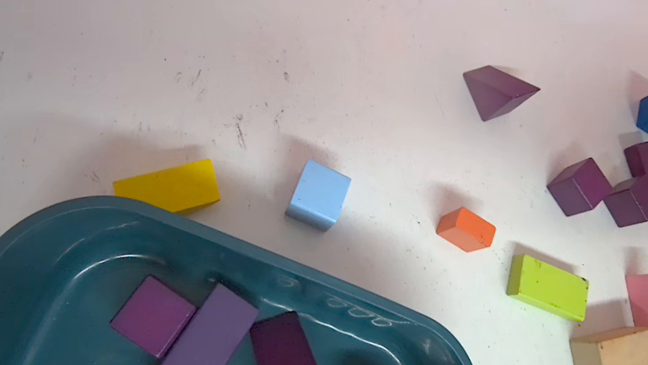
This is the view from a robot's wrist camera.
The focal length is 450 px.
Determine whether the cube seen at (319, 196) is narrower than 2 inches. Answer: yes
